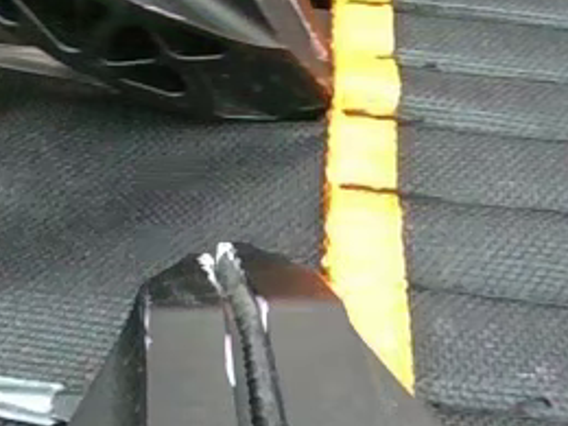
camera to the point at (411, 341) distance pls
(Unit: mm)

103 millimeters.

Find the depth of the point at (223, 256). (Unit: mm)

98 millimeters.

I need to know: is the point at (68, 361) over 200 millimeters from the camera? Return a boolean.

False

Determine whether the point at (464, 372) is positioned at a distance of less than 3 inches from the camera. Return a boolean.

False

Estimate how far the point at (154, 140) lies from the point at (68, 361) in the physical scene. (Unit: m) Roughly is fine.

0.04 meters.

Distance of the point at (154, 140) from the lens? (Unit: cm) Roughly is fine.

13 centimeters.

